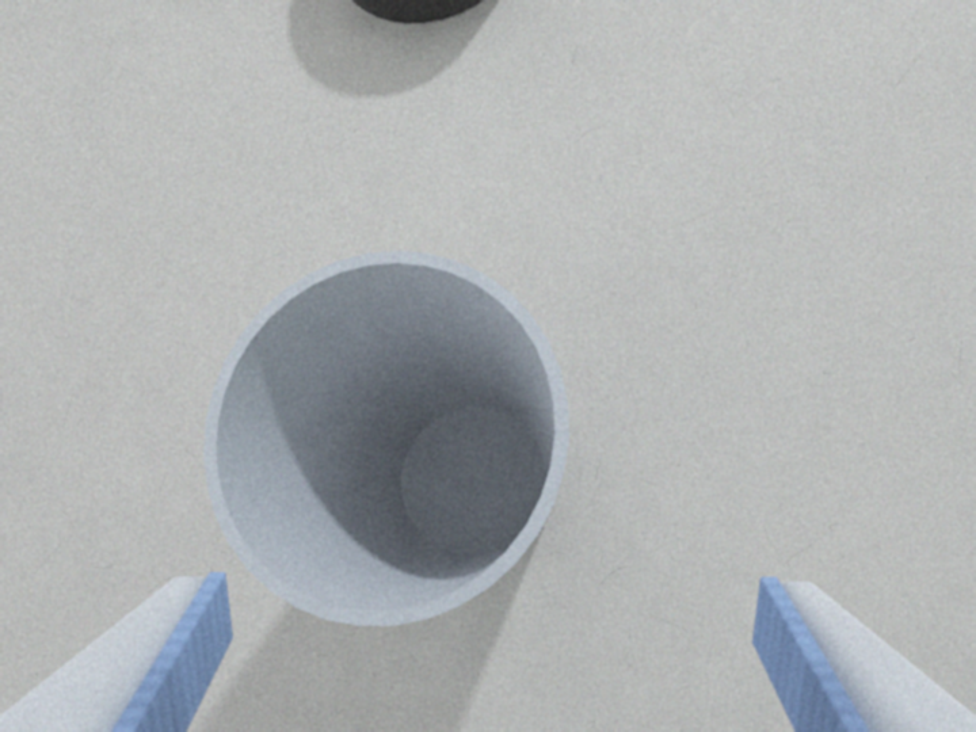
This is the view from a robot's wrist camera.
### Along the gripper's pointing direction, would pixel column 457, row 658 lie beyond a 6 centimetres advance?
Yes.

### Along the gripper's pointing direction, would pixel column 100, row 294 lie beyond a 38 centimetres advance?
No.

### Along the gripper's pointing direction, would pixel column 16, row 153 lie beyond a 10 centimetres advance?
Yes.

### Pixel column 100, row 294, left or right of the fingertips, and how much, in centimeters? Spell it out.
Left sixteen centimetres.

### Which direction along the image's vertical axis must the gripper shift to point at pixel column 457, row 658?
Down.

